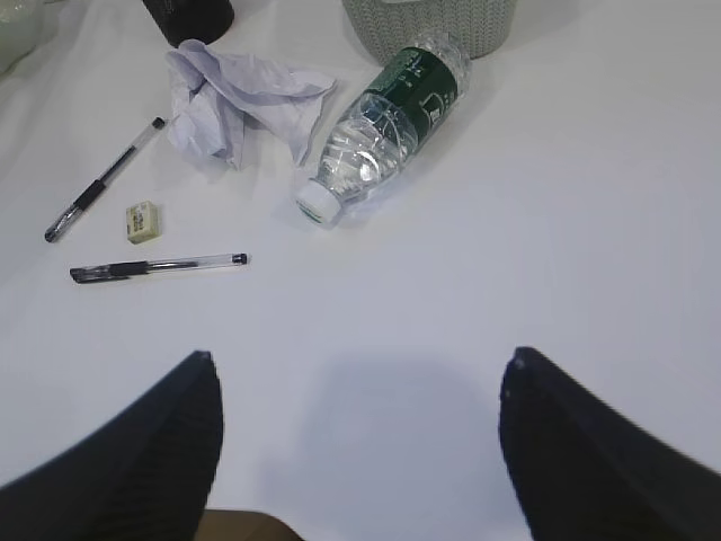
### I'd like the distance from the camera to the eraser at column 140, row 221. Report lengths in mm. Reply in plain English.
The camera is 461 millimetres from the eraser at column 140, row 221.

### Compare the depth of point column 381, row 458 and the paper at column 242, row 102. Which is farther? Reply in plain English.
The paper at column 242, row 102 is the more distant one.

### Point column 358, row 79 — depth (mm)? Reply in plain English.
Close to 505 millimetres.

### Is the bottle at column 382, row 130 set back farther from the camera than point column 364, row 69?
nope

